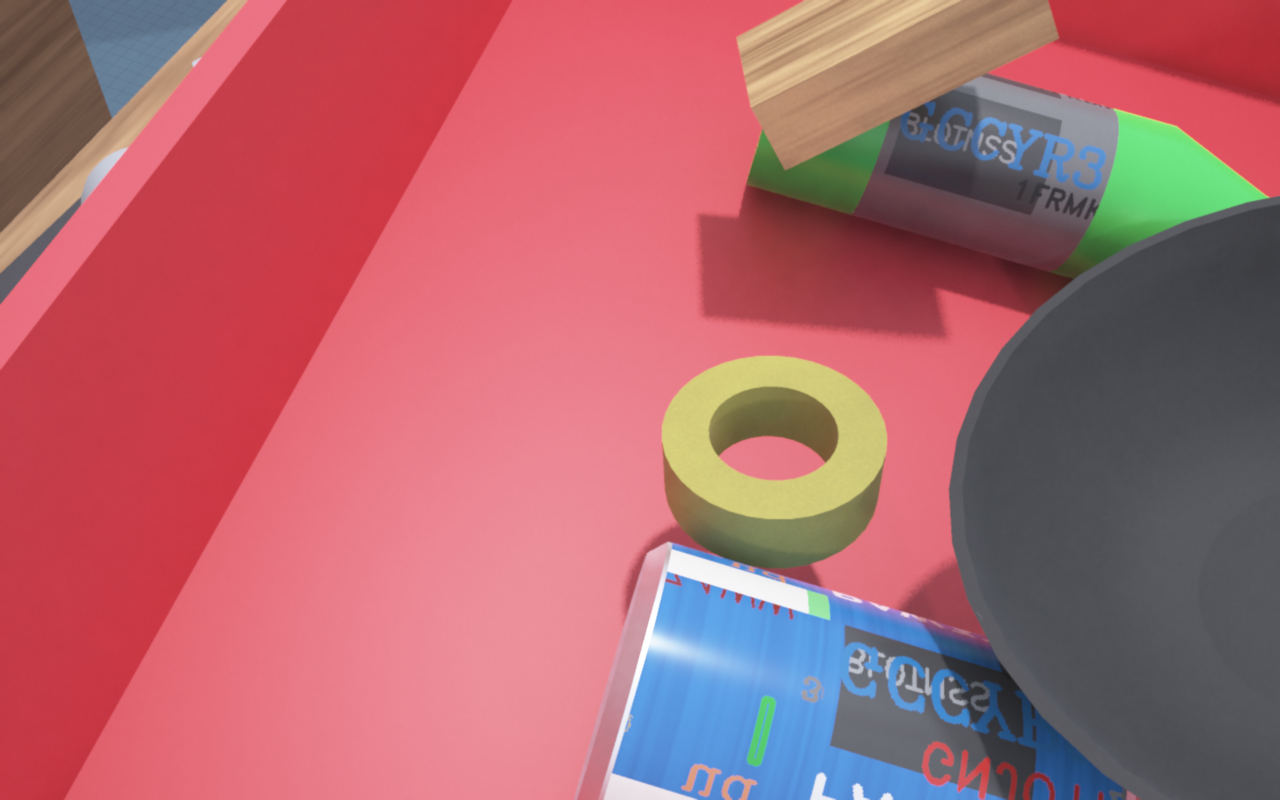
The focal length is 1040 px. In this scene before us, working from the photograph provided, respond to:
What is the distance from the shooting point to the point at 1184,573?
0.824ft

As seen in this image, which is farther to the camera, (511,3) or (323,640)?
(511,3)

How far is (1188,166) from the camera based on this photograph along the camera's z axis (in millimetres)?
348

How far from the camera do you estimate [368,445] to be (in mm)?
314

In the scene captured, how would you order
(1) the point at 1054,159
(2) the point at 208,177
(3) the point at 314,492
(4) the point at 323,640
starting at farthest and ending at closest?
(1) the point at 1054,159 > (3) the point at 314,492 > (4) the point at 323,640 > (2) the point at 208,177

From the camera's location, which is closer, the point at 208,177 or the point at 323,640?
the point at 208,177

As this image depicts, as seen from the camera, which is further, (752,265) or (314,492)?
(752,265)

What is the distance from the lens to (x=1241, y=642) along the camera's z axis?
0.24 m

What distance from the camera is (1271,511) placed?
0.25m

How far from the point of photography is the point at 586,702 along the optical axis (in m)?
0.28

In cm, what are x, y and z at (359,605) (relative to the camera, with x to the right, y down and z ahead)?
(-7.7, 5.7, 28.7)

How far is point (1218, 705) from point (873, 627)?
78mm

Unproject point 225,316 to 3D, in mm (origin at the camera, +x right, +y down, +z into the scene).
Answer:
(-104, -21, 260)

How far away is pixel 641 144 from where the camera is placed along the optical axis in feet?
1.32

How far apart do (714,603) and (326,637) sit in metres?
0.12

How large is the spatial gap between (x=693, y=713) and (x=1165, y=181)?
252 millimetres

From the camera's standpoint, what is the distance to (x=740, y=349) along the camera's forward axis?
13.92 inches

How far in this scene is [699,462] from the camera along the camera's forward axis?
252 millimetres

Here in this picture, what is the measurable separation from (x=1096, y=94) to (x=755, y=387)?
0.29m

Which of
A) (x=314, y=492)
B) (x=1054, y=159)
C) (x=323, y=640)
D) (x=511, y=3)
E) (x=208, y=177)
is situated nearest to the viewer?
(x=208, y=177)

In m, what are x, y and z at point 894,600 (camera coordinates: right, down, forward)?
(0.076, 0.060, 0.309)

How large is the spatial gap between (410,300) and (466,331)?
0.073 feet

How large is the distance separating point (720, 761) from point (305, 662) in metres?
0.12
